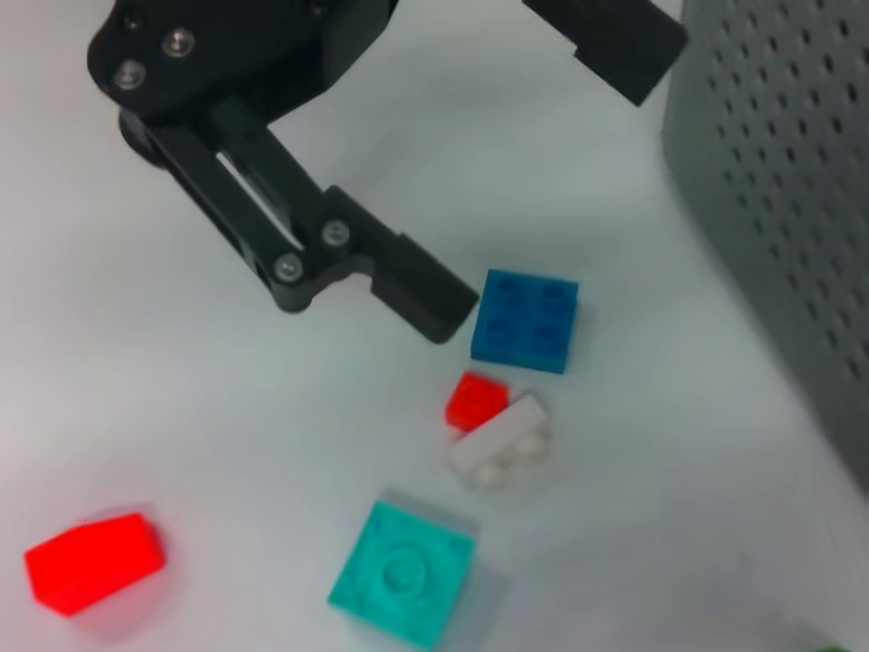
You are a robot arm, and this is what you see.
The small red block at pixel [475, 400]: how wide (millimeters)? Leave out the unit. 15
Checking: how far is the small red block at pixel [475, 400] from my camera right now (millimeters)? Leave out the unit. 254
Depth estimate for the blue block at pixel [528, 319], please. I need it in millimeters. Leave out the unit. 269
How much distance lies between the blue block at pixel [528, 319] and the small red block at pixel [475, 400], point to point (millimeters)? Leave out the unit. 34
